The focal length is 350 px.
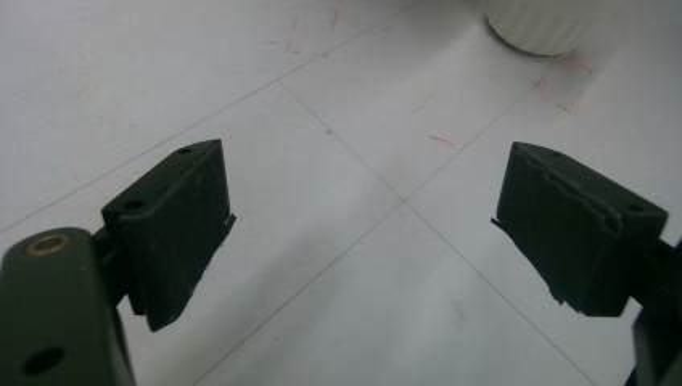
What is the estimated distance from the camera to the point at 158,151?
158 mm

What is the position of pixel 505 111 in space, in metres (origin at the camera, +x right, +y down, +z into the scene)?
(0.091, -0.045, 0.191)

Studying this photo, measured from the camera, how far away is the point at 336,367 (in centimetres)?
12.5

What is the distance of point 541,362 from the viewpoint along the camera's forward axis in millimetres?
132

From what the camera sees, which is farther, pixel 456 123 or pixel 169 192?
pixel 456 123

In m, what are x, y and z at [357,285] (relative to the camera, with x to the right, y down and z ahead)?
(0.007, 0.037, 0.139)

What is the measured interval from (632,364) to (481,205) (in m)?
0.08

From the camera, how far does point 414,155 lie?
0.17 m

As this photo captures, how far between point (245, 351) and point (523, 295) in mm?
113

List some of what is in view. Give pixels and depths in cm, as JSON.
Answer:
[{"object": "cup", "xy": [547, 24], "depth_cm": 19.2}]

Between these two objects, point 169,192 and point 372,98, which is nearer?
point 169,192

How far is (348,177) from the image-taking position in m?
0.16

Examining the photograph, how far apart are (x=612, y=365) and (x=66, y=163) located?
238 millimetres

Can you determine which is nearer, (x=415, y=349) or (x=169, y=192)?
(x=169, y=192)

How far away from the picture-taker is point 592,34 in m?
0.23

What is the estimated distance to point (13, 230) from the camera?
0.14m

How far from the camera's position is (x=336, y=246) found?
146 millimetres

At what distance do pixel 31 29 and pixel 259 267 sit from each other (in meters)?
0.18
